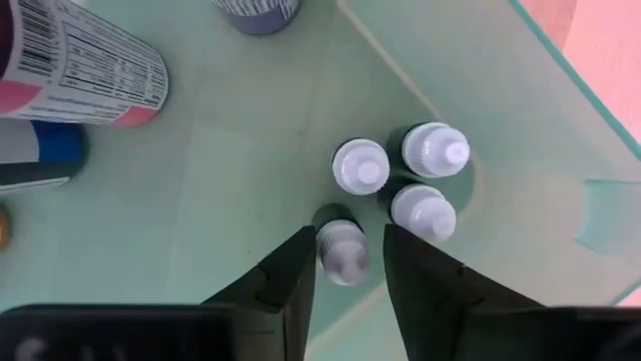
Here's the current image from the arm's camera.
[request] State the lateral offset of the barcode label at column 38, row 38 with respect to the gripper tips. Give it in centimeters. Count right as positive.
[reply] -7.2
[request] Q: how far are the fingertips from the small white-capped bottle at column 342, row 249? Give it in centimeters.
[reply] 1.3
